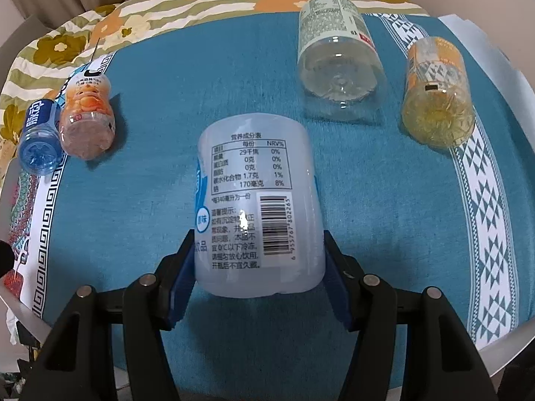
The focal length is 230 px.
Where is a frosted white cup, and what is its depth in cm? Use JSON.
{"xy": [257, 208], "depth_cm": 8.2}
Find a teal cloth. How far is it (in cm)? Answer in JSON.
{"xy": [391, 201], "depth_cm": 13.4}
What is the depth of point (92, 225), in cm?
16.0
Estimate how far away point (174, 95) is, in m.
0.200
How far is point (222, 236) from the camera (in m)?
0.081
